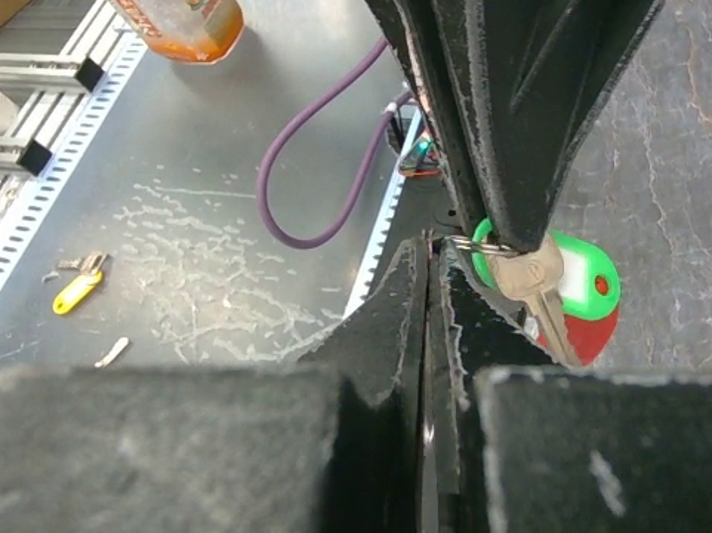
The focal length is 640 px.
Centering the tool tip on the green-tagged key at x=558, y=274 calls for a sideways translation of 36 mm to the right.
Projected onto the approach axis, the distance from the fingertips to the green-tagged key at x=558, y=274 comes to 10 mm.
